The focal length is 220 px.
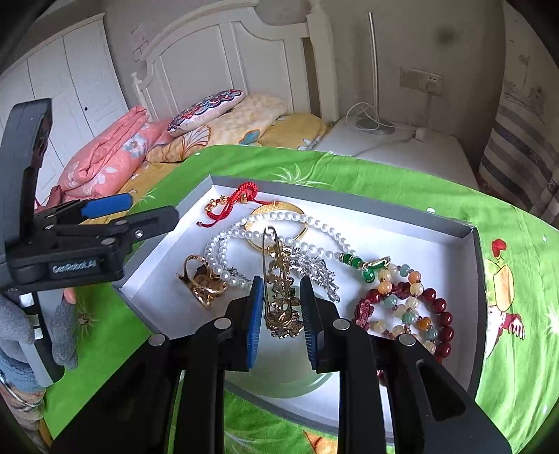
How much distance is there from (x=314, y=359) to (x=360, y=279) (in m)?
0.101

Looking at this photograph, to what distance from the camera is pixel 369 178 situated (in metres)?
0.240

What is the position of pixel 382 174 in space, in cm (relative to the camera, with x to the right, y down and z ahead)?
(12.5, -7.1, 24.1)

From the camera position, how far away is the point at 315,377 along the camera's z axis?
103 millimetres

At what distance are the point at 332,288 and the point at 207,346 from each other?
10.2 cm

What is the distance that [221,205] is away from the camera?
0.790 ft

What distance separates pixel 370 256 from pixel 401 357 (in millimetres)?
120

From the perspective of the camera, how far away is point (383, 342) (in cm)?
6.8

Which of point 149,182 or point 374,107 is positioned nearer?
point 374,107

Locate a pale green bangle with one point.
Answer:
(289,380)

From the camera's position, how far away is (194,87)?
3.215ft

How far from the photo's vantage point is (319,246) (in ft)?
0.599

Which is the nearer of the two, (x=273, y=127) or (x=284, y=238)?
(x=284, y=238)

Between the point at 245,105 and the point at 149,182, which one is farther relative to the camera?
the point at 245,105

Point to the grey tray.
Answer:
(468,230)

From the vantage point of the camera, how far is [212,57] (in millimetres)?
789

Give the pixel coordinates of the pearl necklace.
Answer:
[281, 216]

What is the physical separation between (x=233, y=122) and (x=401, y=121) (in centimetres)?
66.3

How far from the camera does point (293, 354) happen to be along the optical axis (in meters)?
0.122

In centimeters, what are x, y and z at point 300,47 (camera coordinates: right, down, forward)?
(7.4, -73.4, 62.4)
